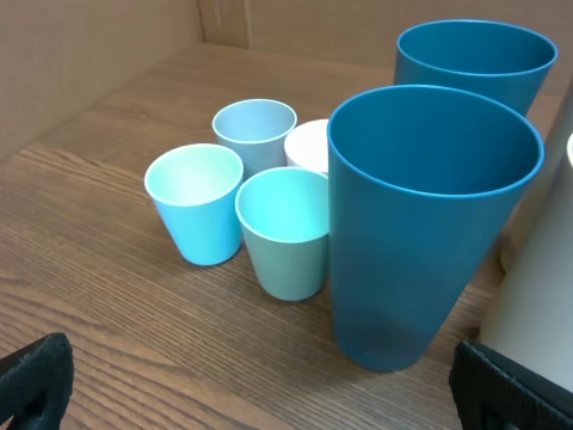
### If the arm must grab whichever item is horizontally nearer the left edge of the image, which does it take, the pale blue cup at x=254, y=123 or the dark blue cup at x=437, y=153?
the pale blue cup

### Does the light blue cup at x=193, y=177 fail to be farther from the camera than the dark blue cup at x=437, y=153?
no

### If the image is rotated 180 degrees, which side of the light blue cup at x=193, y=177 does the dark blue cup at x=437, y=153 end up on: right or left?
left

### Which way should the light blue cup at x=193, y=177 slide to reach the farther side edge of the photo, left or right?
right

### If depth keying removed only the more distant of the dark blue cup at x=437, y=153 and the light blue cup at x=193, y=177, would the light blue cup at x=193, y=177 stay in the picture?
no

